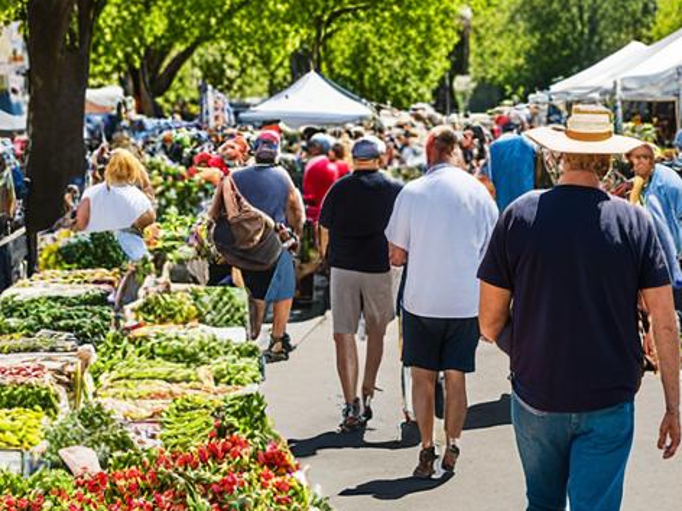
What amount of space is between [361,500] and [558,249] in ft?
11.6

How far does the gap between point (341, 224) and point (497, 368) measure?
318cm

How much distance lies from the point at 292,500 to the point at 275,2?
24.5 metres

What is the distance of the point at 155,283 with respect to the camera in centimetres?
1321

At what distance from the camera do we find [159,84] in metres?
45.3

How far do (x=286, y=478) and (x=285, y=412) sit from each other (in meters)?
5.81

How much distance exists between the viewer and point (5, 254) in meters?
18.9

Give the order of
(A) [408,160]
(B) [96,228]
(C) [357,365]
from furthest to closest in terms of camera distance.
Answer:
1. (A) [408,160]
2. (B) [96,228]
3. (C) [357,365]

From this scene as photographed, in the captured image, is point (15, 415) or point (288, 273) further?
point (288, 273)

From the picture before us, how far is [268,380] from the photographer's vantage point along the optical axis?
1321 centimetres

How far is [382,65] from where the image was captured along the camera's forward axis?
2386 inches

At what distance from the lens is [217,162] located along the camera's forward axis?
2198 centimetres

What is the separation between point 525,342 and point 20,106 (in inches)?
1347

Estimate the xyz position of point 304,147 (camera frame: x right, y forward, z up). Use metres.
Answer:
(-0.57, 22.47, 1.64)

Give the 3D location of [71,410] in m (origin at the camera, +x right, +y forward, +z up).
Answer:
(-1.57, 8.53, -0.91)

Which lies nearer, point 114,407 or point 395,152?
point 114,407

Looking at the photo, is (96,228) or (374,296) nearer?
(374,296)

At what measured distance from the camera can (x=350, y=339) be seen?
11.2 metres

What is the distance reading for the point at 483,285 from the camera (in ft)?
20.4

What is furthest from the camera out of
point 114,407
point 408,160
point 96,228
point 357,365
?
point 408,160

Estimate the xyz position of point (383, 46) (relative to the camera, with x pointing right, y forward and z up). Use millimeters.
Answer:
(1154, 40768, 5751)

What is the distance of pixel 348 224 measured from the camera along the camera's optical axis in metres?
11.1

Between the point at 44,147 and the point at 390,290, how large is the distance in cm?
889
